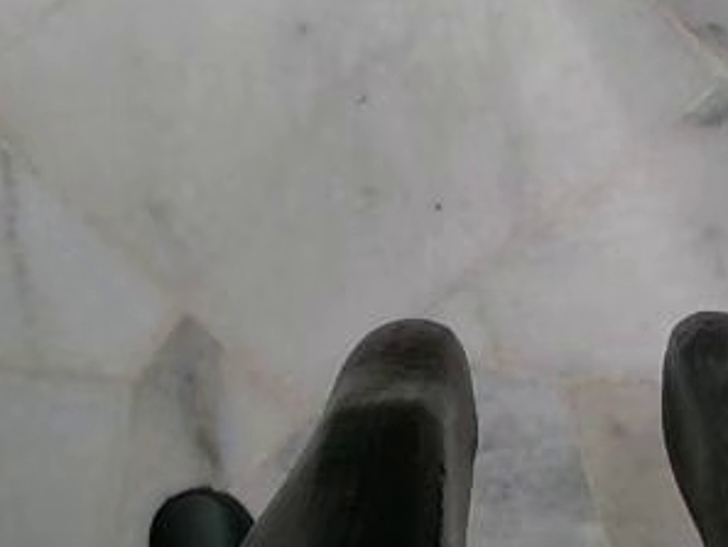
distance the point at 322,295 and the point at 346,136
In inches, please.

4.4 inches

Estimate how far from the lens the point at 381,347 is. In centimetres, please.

8.9 centimetres

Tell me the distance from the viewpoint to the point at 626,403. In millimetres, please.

659 millimetres

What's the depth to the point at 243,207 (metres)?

0.683 metres

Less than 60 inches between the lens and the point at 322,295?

Yep

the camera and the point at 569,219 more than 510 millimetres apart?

Yep

